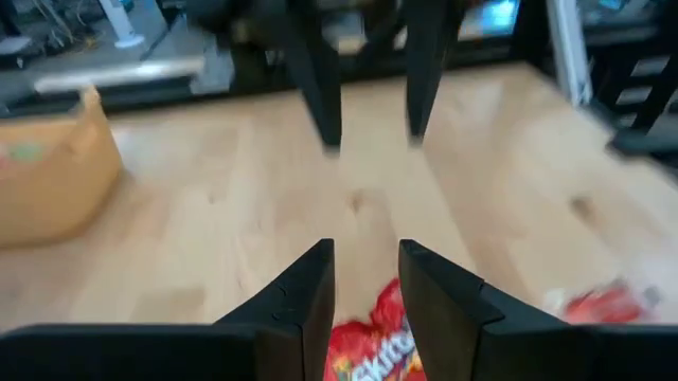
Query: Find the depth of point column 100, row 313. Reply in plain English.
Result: By my estimate, point column 100, row 313 is 239 mm from the camera.
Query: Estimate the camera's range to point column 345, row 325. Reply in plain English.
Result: The camera sees point column 345, row 325 at a depth of 199 mm.
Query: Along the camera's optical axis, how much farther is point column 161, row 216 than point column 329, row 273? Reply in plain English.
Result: Depth-wise, point column 161, row 216 exceeds point column 329, row 273 by 223 mm.
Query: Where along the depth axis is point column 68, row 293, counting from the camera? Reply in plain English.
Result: Point column 68, row 293 lies at roughly 255 mm from the camera.
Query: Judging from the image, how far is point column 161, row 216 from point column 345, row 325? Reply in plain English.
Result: A string stretched from point column 161, row 216 to point column 345, row 325 would measure 205 mm.
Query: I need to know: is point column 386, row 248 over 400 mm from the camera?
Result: no
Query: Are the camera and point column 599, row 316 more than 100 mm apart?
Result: yes
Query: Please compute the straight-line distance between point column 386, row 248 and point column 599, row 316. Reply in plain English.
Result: Measured in 3D, the distance from point column 386, row 248 to point column 599, row 316 is 136 mm.
